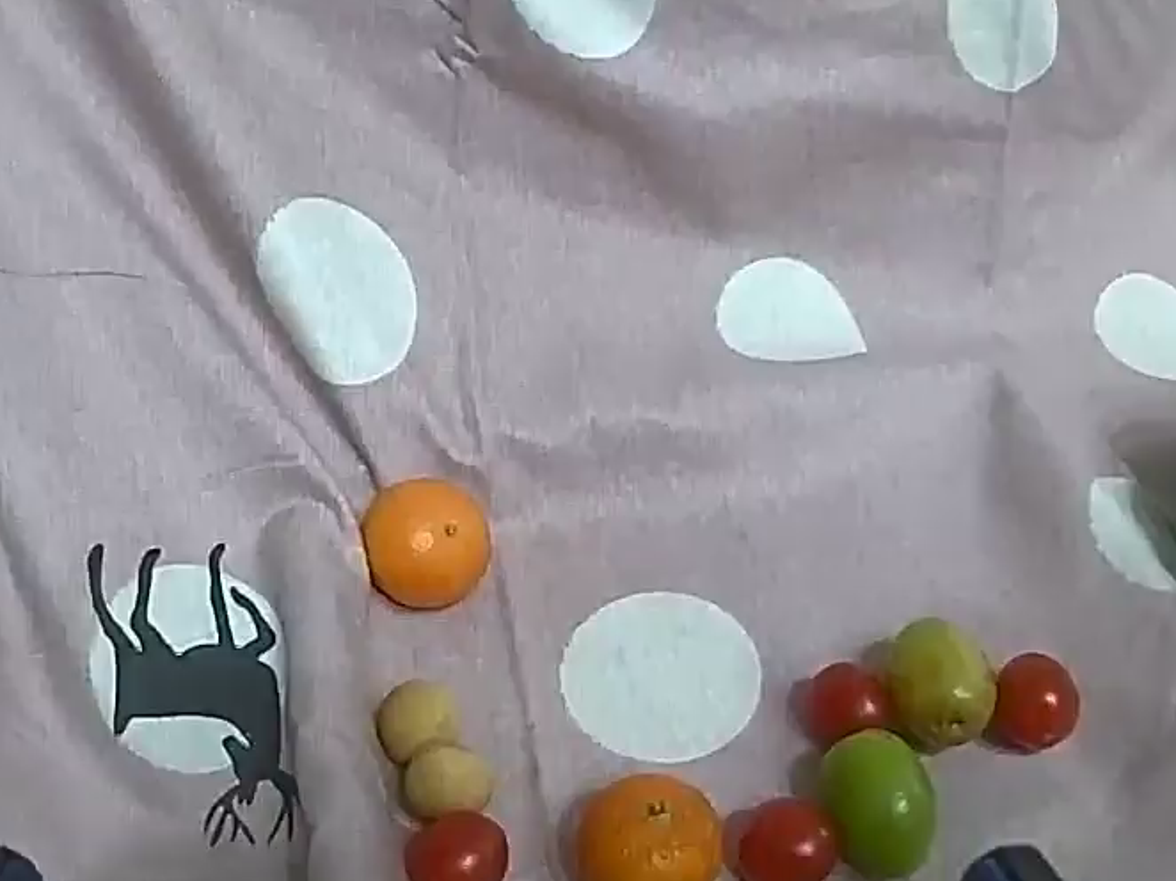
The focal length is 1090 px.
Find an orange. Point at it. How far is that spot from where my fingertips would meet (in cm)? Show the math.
Where the fingertips would meet: at (511, 831), depth ≈ 13.1 cm
Orange: at (645, 841), depth ≈ 28.8 cm
Ahead = object depth - fingertip depth = 28.8 - 13.1 = 15.7 cm
Right of the fingertips ≈ 3.6 cm
Down from the fingertips ≈ 4.5 cm
Total distance = √(ahead² + right² + down²) = √(15.7² + 3.6² + 4.5²) = 16.7 cm
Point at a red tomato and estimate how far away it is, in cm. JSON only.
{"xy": [793, 841], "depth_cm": 29.5}
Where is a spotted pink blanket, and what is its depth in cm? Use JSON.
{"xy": [704, 47], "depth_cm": 40.1}
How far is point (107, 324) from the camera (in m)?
0.360
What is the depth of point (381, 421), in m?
0.394
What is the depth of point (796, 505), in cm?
41.0
